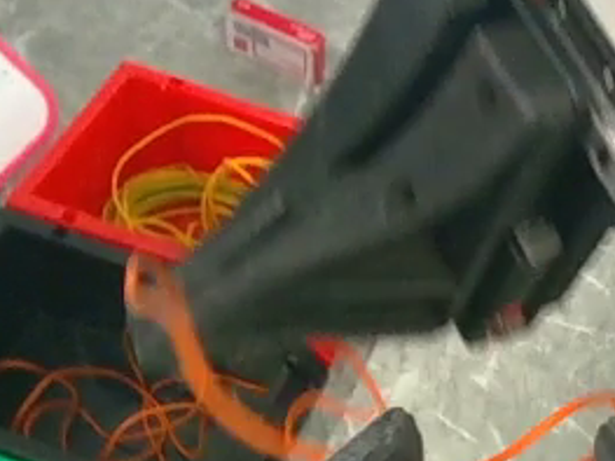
Which is closest to the camera between pixel (382, 111) and pixel (548, 443)? Answer: pixel (382, 111)
What's the range from the camera to pixel (398, 307)? No need to be exact. Answer: 258 mm
Camera distance of pixel (211, 104)? No need to be exact. Answer: 615 mm
What's the z-distance of pixel (319, 368) from the camera? No need to be exact. Answer: 550 mm
At what distance from the camera does pixel (578, 436) appear? No need to be exact. Answer: 559 mm
Based on this photo, what's the distance between pixel (382, 111) and pixel (548, 443)? No need to be exact. Answer: 383 mm
